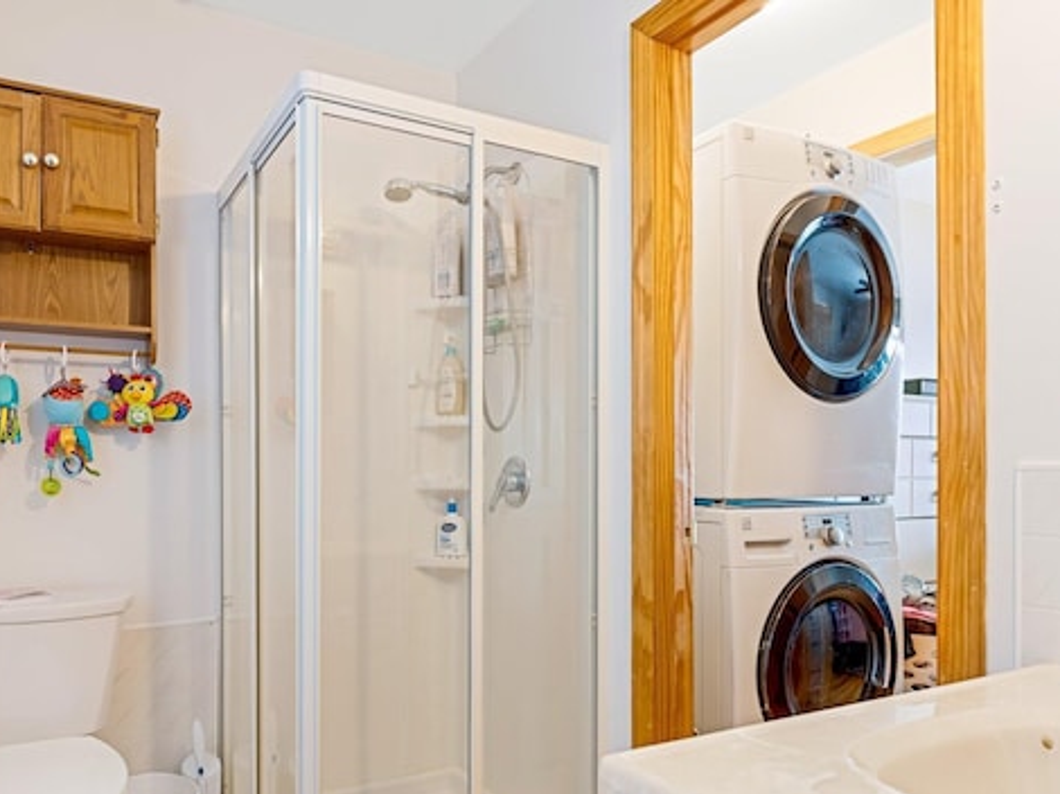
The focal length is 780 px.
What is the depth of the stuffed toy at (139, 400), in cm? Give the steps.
Edges: (87, 406), (192, 406)
True size ≈ 30.4 cm
Size in the image = 192 − 87 = 105 px
Depth = focal length × true size ÷ size in the image = 780 × 30.4 ÷ 105 = 225.8 cm
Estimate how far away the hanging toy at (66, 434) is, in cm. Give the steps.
Edges: (61, 375), (60, 491)
True size ≈ 32.2 cm
Size in the image = √((61 − 60)² + (491 − 375)²) = 116 px
Depth = focal length × true size ÷ size in the image = 780 × 32.2 ÷ 116 = 216.5 cm
